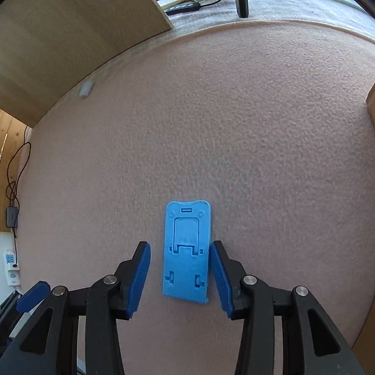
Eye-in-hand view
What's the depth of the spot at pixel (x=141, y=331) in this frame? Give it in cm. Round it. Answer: 14 centimeters.
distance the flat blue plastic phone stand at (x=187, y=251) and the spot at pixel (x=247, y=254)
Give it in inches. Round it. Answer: 2 inches.
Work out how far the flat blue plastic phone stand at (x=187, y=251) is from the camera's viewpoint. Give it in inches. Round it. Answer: 5 inches.
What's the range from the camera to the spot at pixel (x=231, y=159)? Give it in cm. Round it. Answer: 14 centimeters.
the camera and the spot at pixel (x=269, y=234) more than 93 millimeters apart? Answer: Yes.
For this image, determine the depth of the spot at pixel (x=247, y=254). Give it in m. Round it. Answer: 0.12 meters.
